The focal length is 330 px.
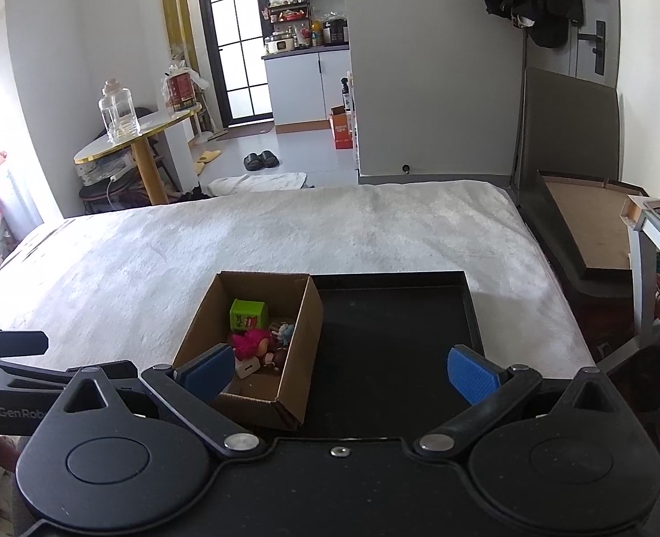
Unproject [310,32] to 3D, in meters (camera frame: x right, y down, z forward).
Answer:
(-0.192, -2.090, 2.410)

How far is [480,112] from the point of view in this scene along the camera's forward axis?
148.6cm

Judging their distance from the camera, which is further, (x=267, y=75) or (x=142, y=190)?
(x=267, y=75)

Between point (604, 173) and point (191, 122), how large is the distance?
327.3 centimetres

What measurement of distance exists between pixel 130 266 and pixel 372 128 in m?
1.361

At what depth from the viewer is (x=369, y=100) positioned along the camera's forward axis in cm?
152.5

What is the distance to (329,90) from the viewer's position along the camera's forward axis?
2508 millimetres

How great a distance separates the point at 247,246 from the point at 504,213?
0.590m

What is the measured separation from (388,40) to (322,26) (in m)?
1.549

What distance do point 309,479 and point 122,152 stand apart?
6.384ft

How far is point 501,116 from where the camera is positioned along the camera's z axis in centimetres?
147.6

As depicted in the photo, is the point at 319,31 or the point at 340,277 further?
the point at 319,31

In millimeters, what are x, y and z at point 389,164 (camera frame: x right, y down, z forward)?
(324, -571, 1744)

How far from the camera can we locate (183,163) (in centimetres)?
187.6

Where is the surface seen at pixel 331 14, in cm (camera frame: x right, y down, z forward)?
(-0.9, -228.6, 234.8)

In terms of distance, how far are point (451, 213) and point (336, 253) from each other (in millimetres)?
285

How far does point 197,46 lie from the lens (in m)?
2.613

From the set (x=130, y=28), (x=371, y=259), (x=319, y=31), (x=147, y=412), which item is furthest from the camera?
(x=319, y=31)

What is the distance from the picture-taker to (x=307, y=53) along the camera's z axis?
231.9cm

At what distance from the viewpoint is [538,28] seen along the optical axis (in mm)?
858

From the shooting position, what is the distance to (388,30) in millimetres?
1276

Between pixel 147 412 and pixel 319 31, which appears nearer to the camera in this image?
pixel 147 412

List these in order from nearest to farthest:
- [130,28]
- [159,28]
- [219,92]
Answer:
1. [130,28]
2. [159,28]
3. [219,92]
